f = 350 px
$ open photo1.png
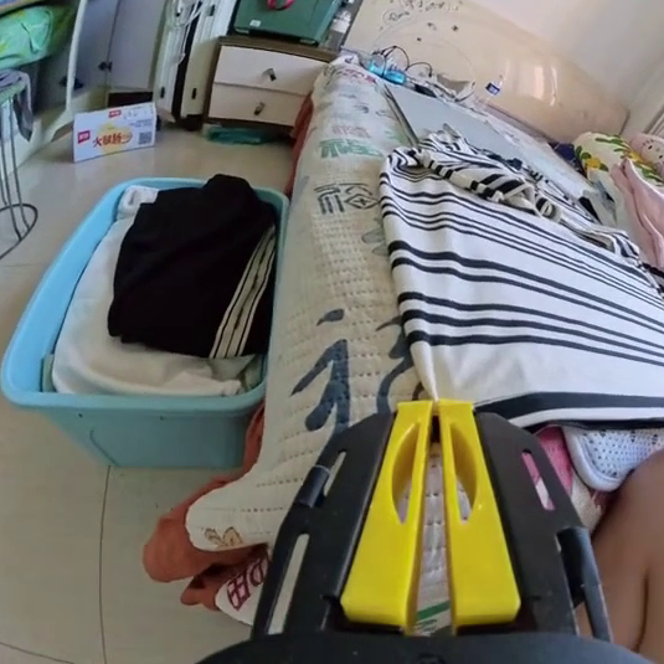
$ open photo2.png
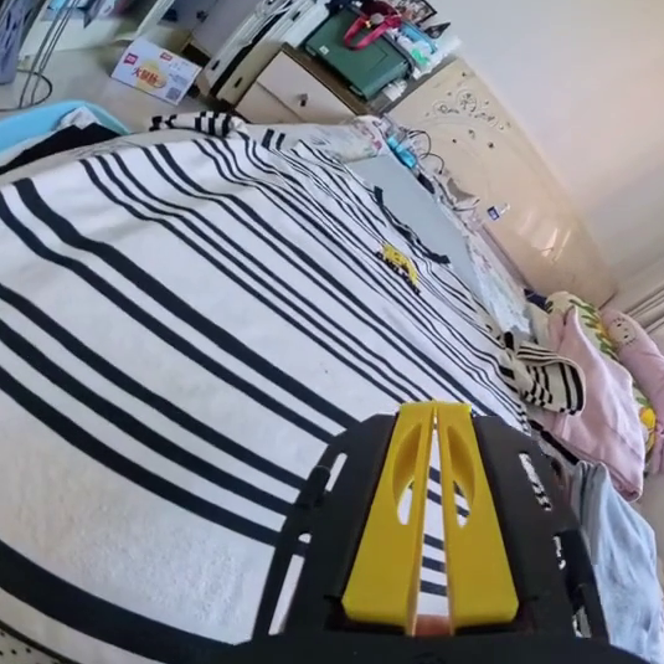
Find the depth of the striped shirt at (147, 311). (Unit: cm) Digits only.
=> 17.6
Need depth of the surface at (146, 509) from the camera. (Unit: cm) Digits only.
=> 11.3
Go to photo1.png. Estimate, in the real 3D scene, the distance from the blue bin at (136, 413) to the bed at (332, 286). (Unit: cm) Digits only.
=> 27.5
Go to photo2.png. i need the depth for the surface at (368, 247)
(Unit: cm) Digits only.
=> 45.8
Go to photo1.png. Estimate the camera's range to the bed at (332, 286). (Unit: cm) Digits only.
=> 24.8
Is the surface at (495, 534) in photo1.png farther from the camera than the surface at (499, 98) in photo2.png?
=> No
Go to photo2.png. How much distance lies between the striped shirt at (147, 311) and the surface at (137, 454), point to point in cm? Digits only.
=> 7.7
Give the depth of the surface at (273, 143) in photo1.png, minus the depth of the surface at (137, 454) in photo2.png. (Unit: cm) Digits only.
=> 148.7
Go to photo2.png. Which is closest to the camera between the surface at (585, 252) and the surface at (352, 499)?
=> surface at (352, 499)
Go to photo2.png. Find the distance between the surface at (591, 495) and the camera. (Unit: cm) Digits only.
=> 33.6
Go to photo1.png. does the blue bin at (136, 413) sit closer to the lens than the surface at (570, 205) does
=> Yes
